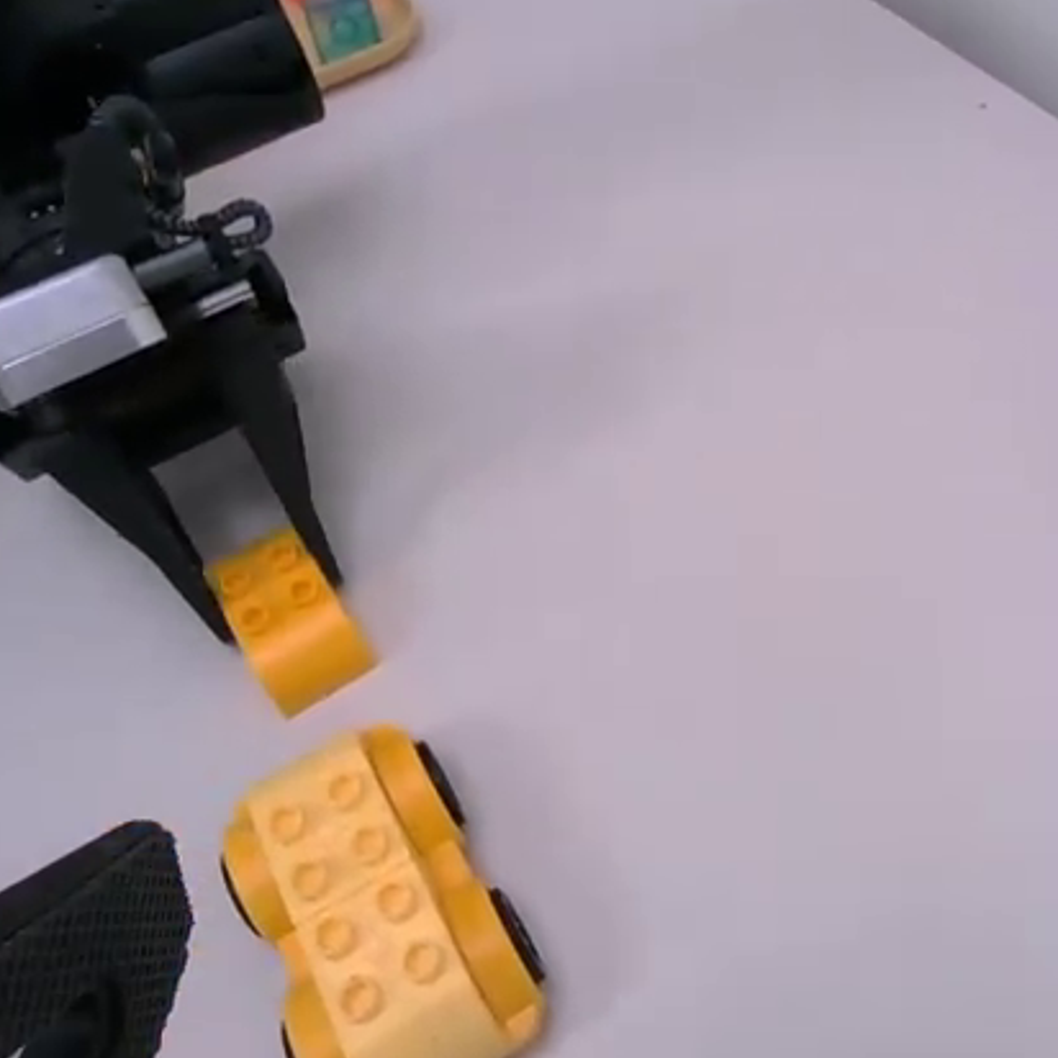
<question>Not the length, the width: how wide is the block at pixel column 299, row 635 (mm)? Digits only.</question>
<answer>32</answer>
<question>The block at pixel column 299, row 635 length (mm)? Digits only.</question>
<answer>54</answer>
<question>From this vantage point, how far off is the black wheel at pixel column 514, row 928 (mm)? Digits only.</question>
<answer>257</answer>
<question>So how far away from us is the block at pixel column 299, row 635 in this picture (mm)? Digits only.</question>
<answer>307</answer>
